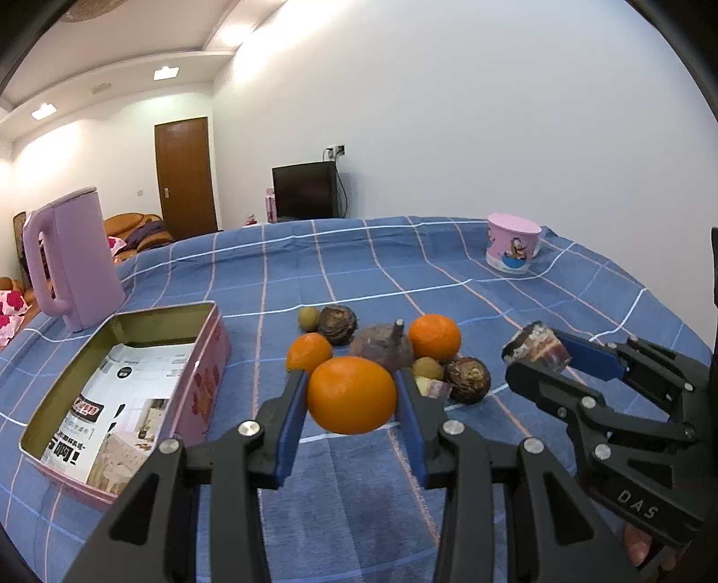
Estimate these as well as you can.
The distance between the camera and the point at column 366, row 287 comes out to 36.1 cm.
The straight-line distance between the point at column 237, row 459 and the point at column 366, row 287 is 31.1 cm.
The point at column 370, row 79 lies at a distance from the point at column 217, row 334 of about 164.3 cm.
The point at column 161, row 243 and the point at column 209, row 140 sit about 198.2 cm from each other.
Measured from the camera, the point at column 217, row 334 is 21.7 cm away.
Out of the point at column 209, row 140 and the point at column 312, row 445, closest to the camera is the point at column 312, row 445.
